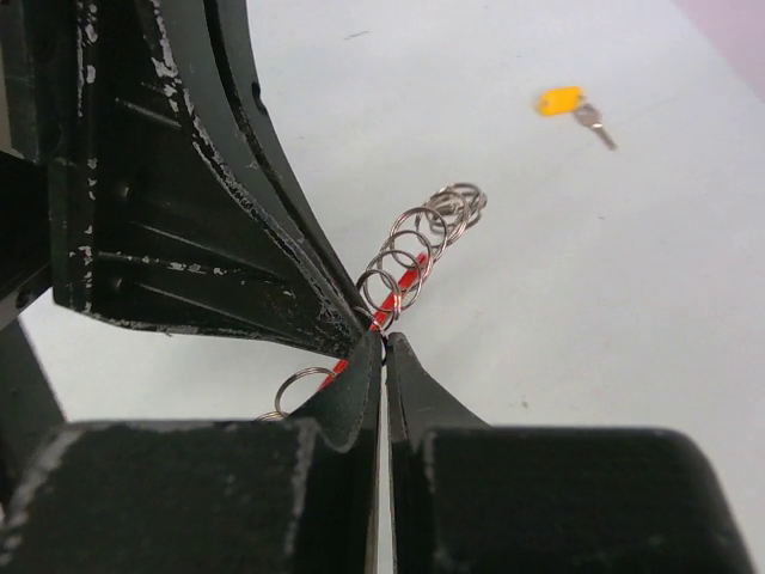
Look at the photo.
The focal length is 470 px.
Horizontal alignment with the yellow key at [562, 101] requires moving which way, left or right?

right

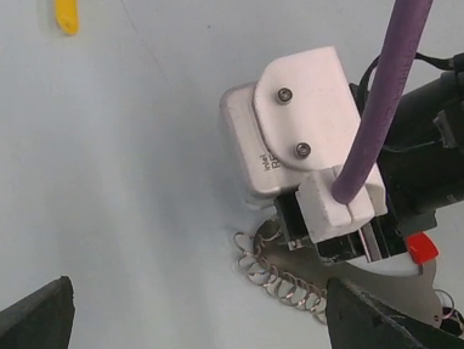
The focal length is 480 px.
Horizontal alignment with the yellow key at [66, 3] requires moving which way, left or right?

left

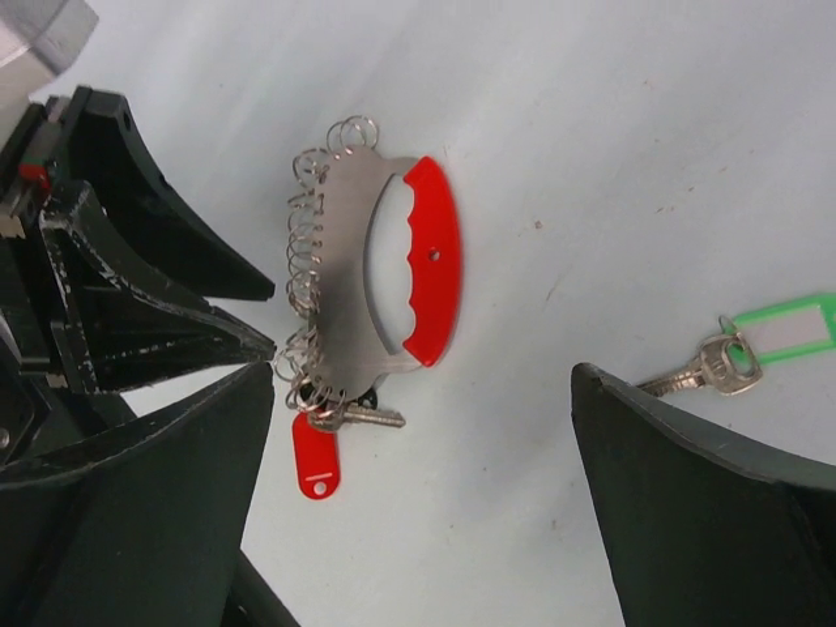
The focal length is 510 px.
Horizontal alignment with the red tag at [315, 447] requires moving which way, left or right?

left

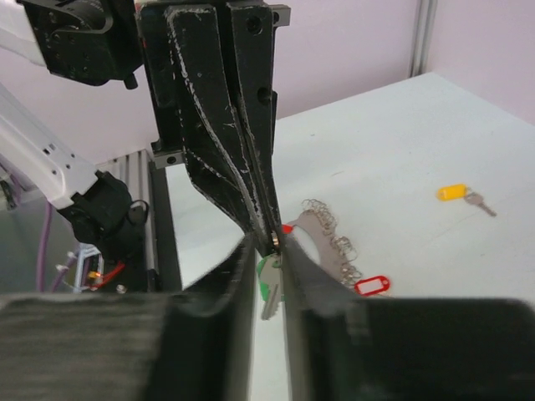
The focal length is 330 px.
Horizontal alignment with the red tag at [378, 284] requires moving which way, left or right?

right

